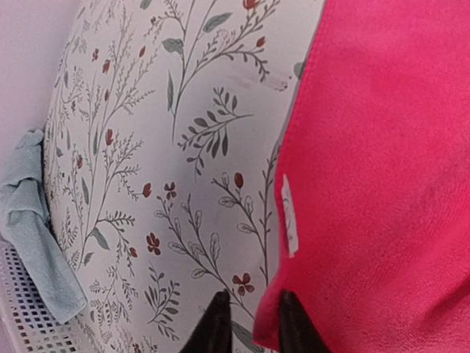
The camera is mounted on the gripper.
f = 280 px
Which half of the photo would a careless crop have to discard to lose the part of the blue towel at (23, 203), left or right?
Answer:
left
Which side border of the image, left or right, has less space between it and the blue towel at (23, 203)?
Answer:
left
